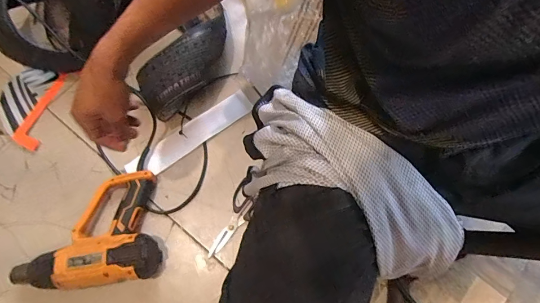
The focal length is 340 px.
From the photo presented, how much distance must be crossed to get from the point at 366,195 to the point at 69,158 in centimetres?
63.5

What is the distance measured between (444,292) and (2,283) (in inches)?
33.16

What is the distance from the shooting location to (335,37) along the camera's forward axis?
34.6 centimetres

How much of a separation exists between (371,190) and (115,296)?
53.1 cm

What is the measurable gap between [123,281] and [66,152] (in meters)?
0.301

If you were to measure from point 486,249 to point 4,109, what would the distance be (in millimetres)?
956

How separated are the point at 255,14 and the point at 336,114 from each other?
0.446 metres

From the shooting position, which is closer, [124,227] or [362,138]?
[362,138]

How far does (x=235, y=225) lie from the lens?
687mm

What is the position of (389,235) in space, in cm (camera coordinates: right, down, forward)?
(13.8, 9.7, 39.6)

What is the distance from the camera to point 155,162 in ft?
2.376

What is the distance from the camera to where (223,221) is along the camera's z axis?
0.698 meters

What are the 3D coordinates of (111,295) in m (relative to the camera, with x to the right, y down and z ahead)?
(-0.299, 0.272, 0.643)

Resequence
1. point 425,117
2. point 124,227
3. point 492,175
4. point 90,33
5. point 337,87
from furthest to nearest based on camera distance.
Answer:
point 90,33
point 124,227
point 492,175
point 337,87
point 425,117

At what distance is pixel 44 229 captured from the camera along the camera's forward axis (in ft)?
2.254

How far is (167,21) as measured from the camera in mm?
409

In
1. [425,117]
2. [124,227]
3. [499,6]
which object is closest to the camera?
[499,6]

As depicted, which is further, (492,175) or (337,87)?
(492,175)

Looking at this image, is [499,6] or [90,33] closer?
[499,6]

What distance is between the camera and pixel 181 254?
0.672 metres

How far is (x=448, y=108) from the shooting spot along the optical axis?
1.039ft

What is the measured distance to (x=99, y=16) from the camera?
694mm

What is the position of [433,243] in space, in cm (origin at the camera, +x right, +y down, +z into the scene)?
(19.7, 11.0, 41.0)
